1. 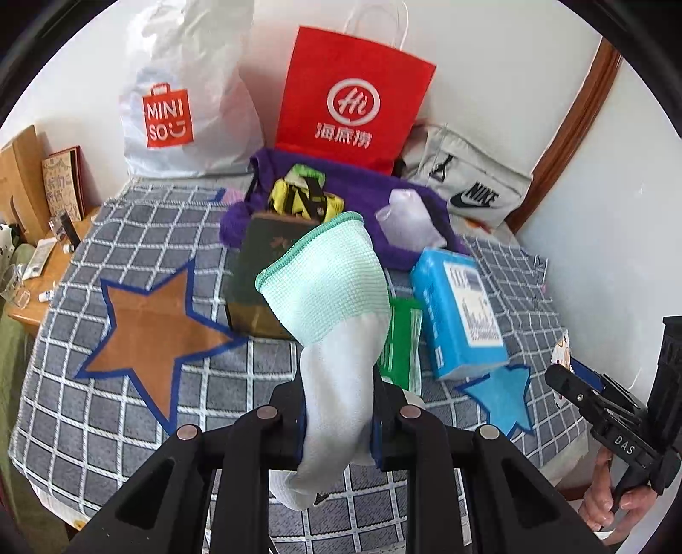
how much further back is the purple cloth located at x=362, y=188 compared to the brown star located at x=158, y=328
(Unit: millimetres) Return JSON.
{"value_mm": 227}
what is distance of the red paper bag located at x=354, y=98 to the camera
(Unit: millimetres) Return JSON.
{"value_mm": 333}
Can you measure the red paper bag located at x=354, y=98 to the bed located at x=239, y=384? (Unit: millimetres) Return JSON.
{"value_mm": 430}
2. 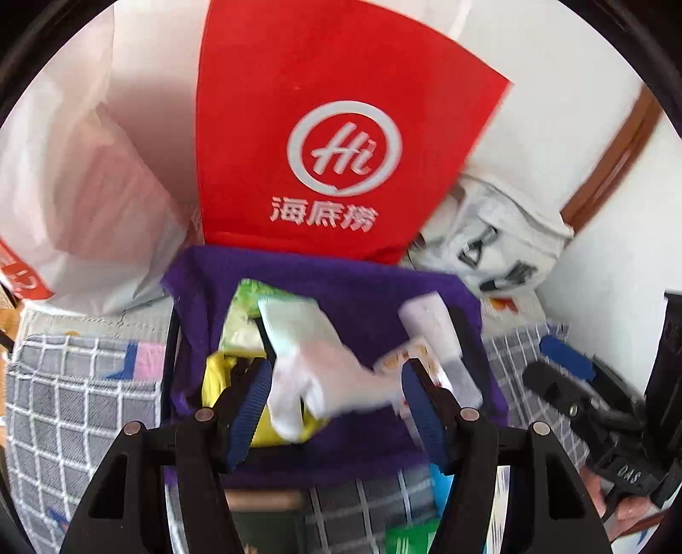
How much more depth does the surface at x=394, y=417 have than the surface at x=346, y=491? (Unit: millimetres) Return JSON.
{"value_mm": 50}
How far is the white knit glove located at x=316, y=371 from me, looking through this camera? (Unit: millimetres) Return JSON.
{"value_mm": 168}
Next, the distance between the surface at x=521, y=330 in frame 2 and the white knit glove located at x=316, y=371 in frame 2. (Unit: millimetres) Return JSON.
{"value_mm": 398}
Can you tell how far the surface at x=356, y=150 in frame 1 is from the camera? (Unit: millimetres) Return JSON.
{"value_mm": 415}
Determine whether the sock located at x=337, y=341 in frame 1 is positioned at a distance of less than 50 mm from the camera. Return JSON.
{"value": false}
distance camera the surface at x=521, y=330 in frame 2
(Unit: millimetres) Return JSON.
{"value_mm": 377}
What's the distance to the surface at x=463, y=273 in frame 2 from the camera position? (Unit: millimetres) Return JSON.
{"value_mm": 326}
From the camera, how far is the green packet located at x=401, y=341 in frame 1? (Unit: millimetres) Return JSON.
{"value_mm": 272}
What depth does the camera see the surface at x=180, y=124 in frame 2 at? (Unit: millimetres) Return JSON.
{"value_mm": 202}
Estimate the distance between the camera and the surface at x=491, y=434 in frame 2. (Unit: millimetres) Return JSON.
{"value_mm": 61}
